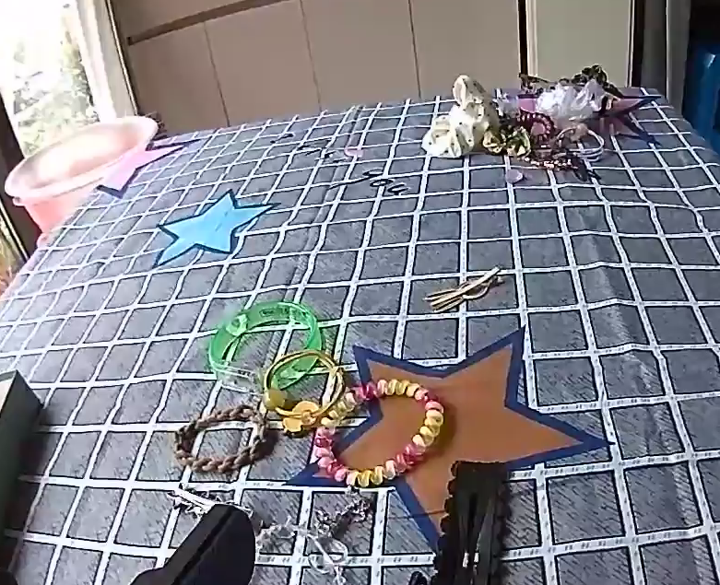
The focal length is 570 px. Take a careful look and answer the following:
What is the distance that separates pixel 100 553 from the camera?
271 mm

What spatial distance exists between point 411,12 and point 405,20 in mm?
29

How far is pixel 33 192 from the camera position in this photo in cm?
108.1

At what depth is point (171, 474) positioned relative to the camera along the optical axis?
0.306 metres

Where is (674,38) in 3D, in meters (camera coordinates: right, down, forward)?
(0.753, -0.679, 1.181)

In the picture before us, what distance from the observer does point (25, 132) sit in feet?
4.281

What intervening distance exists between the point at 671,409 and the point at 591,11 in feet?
4.198

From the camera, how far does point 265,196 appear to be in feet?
1.841

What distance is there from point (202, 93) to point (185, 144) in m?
0.916

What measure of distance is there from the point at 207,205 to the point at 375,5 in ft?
3.498

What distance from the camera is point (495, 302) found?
0.365m

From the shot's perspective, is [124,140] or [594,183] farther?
[124,140]

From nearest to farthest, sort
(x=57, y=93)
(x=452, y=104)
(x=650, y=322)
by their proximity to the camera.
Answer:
(x=650, y=322)
(x=452, y=104)
(x=57, y=93)

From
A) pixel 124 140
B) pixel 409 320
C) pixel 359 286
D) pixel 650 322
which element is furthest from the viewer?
pixel 124 140

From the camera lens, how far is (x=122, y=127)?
1332 millimetres

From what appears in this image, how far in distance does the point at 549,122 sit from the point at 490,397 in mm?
361

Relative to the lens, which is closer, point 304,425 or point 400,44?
point 304,425

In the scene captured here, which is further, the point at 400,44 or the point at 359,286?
the point at 400,44

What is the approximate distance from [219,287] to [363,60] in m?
1.224

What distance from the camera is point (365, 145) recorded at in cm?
61.9

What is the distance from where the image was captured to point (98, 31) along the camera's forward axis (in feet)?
4.522

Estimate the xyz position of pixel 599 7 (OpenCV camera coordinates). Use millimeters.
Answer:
(551, -732, 1200)

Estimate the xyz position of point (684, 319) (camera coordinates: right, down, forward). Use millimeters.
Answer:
(204, 14, 318)
